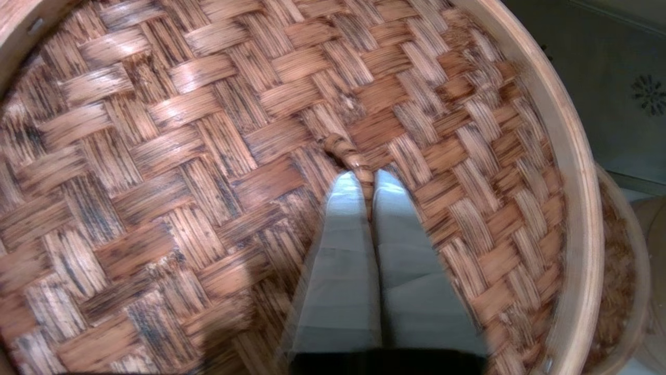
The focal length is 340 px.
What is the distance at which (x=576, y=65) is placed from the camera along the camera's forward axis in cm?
55.6

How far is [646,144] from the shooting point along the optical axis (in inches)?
22.21

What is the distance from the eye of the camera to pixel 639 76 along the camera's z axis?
57.9cm

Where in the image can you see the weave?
[155, 157]
